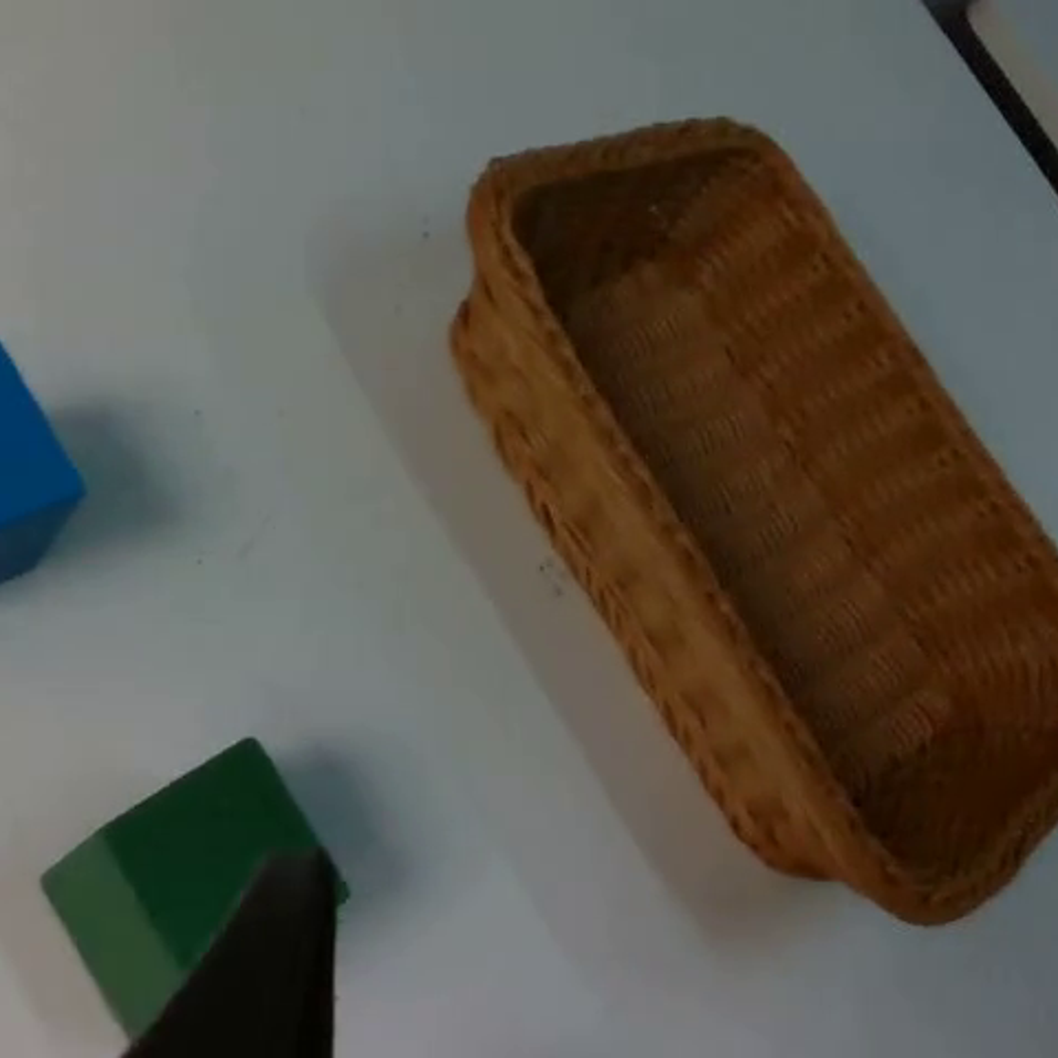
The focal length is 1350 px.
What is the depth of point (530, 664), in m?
0.469
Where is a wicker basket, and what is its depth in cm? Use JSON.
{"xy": [757, 488], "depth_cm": 56.2}
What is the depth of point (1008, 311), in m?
0.743
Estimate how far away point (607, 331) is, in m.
0.564
